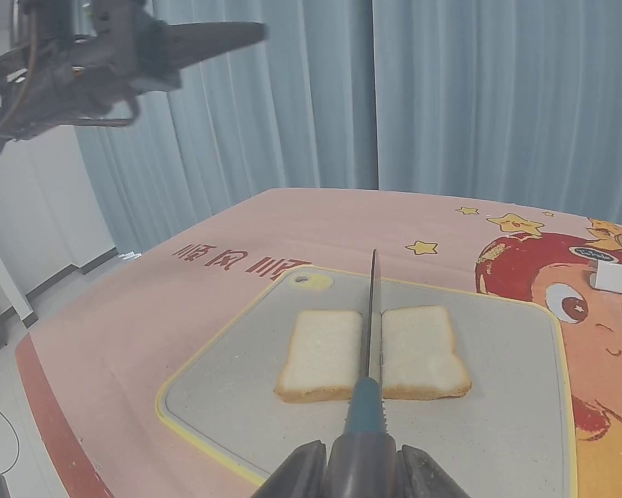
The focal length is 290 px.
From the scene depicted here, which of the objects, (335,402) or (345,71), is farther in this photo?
(345,71)

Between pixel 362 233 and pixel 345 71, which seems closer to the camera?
pixel 362 233

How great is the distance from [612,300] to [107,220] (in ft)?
11.824

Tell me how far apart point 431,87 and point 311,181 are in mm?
610

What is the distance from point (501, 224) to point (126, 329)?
0.474m

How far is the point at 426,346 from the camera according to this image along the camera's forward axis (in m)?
0.161

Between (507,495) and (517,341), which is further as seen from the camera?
(517,341)

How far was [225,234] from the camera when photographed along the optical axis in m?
0.462

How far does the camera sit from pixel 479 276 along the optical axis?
24.5 centimetres

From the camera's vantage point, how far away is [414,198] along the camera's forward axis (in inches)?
19.16

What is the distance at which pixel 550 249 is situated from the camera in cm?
27.1

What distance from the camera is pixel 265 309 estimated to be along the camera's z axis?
25.0 cm

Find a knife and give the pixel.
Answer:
(373, 318)

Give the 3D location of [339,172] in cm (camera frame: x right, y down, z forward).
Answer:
(10.8, -30.9, 114.9)

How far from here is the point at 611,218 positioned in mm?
626

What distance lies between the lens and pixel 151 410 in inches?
6.69

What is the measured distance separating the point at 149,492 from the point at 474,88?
1.127 m

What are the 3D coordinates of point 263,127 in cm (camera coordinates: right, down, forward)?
(-22.7, -56.1, 132.0)
